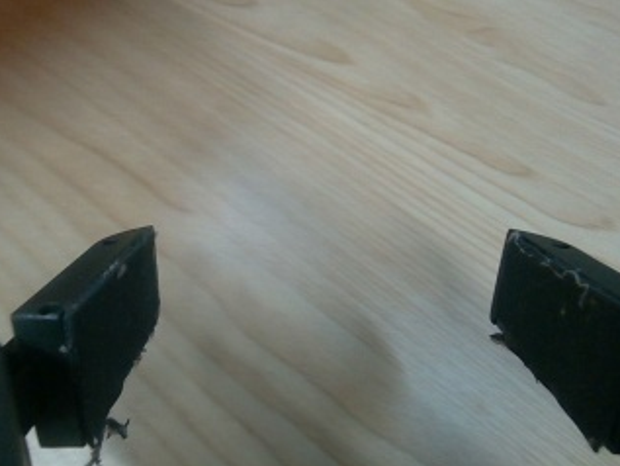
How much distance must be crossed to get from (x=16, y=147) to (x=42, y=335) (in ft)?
0.345

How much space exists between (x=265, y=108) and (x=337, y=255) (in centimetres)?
6.4

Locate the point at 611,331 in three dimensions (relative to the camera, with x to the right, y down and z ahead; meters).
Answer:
(0.047, 0.016, 0.070)

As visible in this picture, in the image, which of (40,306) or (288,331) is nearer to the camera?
(40,306)

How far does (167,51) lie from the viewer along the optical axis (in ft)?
0.537

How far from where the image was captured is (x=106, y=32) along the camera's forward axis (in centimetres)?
16.3

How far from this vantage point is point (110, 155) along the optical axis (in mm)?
140

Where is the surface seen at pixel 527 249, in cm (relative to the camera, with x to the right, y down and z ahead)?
(4.4, 0.3, 8.9)

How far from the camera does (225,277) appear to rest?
130 mm

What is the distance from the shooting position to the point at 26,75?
0.148 m

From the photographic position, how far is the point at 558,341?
8.1cm

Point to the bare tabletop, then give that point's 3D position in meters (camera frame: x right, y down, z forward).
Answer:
(308,145), at (-0.001, -0.032, 0.156)

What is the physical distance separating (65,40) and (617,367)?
19.3cm

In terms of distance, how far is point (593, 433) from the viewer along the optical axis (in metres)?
0.073

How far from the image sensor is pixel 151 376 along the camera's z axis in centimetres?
11.4

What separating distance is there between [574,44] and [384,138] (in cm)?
11.9

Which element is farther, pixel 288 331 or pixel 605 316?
pixel 288 331

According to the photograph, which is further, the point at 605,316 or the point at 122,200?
the point at 122,200
